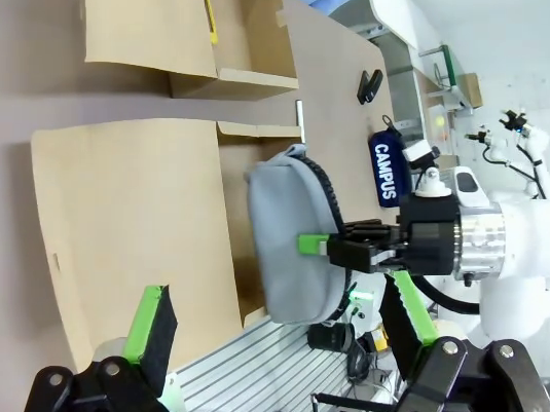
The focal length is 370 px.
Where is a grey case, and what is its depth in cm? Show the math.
Position in the image: (285, 230)
Endpoints: (285, 150), (318, 322)
Size in the image = sqrt((318 - 285)^2 + (322 - 150)^2) = 175 px
Physical size ≈ 21.2 cm
Depth = focal length * physical size / size in the image = 370 * 21.2 / 175 = 44.8 cm
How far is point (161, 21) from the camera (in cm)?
33.4
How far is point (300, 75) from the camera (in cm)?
73.0
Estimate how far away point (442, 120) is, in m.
2.137
